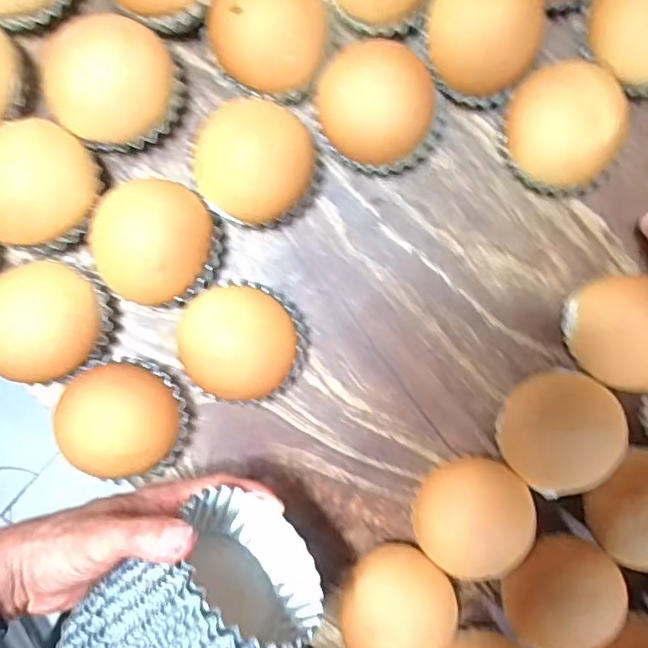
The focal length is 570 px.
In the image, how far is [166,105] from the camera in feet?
1.459

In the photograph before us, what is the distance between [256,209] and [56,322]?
17.2 cm

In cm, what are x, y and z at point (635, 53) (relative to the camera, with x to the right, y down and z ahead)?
(23.8, -20.7, 43.8)

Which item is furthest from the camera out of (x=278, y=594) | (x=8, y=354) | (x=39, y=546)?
(x=8, y=354)

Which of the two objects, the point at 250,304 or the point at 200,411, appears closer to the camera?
the point at 250,304

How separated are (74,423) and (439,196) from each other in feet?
1.118

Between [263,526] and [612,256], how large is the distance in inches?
14.18

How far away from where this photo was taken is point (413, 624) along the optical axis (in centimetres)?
43.8

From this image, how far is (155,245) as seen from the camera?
0.428 m

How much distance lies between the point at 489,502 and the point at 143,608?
26.0 cm

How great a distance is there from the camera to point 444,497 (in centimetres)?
44.2

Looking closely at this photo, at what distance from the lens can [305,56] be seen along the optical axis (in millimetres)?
444

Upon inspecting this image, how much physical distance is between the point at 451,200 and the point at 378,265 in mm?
83

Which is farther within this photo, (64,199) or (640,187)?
(640,187)

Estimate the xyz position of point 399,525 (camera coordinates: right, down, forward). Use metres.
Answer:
(0.064, 0.171, 0.486)

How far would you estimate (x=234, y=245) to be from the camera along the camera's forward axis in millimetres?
482

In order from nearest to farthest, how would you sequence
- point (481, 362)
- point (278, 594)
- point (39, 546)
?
1. point (39, 546)
2. point (278, 594)
3. point (481, 362)

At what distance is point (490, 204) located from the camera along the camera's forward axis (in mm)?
484

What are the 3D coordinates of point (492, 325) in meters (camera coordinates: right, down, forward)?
(0.143, 0.001, 0.487)

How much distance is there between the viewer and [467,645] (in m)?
0.456

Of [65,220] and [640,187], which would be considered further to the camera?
[640,187]

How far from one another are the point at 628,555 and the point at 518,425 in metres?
0.128

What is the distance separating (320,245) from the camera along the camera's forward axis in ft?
1.590
